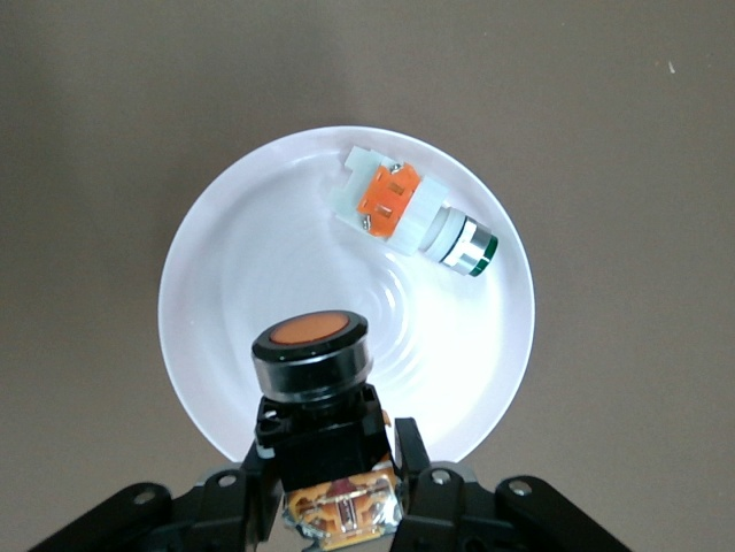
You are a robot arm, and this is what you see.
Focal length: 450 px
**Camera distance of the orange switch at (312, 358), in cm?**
11.8

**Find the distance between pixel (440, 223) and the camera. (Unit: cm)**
20.8

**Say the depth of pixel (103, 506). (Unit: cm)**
10.4

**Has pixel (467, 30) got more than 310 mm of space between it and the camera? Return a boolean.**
false

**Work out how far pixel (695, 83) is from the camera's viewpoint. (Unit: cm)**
23.7

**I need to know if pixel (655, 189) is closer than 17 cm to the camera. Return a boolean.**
false

